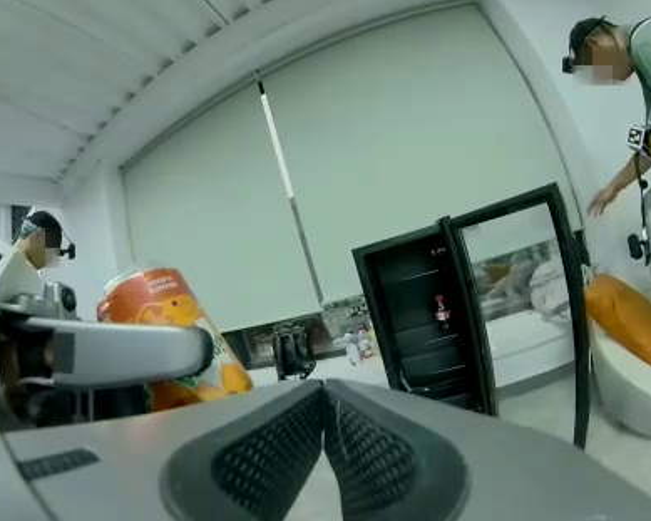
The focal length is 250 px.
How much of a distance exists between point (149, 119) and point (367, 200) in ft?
6.328

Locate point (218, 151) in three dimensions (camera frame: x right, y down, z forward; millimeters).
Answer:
(-790, -800, 1707)

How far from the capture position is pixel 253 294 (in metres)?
1.681

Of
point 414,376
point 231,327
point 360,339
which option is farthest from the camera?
point 231,327

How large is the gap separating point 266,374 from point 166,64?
95.92 inches

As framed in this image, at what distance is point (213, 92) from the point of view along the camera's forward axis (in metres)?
1.651

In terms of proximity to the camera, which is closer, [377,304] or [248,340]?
[377,304]

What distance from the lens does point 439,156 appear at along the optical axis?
1319 mm

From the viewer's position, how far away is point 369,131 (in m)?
1.421

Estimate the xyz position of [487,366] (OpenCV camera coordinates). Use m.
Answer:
(0.569, 0.371, 0.757)

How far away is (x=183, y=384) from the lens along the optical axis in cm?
12.0

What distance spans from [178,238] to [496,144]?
2.293 m

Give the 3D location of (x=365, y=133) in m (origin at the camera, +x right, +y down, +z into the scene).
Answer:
(0.240, -0.771, 1.426)

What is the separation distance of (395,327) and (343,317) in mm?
472

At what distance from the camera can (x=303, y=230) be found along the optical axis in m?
1.561

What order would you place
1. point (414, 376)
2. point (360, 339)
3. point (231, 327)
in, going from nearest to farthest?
point (414, 376)
point (360, 339)
point (231, 327)

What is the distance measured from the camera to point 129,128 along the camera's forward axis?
1744 mm

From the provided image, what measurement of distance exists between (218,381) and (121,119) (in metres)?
2.636

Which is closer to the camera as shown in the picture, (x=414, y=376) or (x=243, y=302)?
(x=414, y=376)

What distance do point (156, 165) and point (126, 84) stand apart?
717mm

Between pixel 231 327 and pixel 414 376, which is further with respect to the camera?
pixel 231 327

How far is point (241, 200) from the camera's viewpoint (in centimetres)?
167.1

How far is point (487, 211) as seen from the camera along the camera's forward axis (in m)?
0.664
